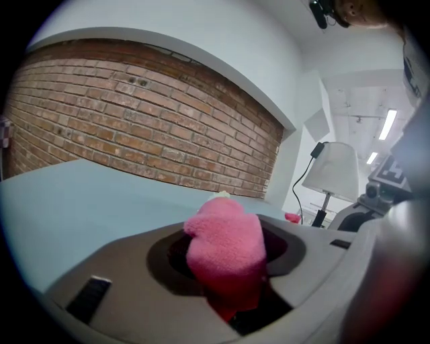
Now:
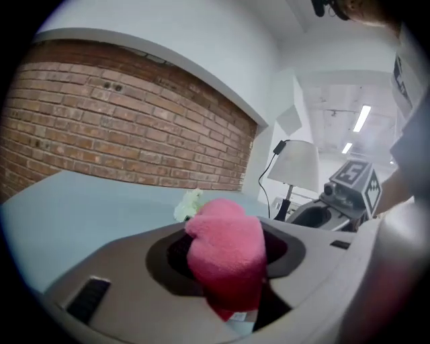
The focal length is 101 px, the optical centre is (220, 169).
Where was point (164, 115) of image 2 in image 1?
[189, 113]
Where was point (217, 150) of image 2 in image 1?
[242, 153]
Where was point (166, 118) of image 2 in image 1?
[191, 116]
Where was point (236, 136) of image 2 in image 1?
[262, 140]
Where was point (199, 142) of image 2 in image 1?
[225, 142]
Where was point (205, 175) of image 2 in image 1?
[228, 178]
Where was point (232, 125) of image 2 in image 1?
[259, 128]
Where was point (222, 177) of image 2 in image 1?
[246, 182]
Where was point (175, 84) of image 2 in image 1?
[202, 83]
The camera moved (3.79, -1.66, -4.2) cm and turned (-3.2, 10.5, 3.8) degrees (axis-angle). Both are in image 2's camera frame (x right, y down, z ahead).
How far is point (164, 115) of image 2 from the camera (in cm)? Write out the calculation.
In image 1: (189, 113)
Lens distortion: too large to triangulate
Depth ≈ 45.1 cm
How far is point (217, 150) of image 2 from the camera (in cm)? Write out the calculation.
In image 1: (242, 153)
Lens distortion: small
Without the rotation = (242, 153) rotated by (3.2, -10.5, -3.8) degrees = (222, 147)
Shift in x = 222 - 217 = 5 px, too small to triangulate
Depth ≈ 69.7 cm
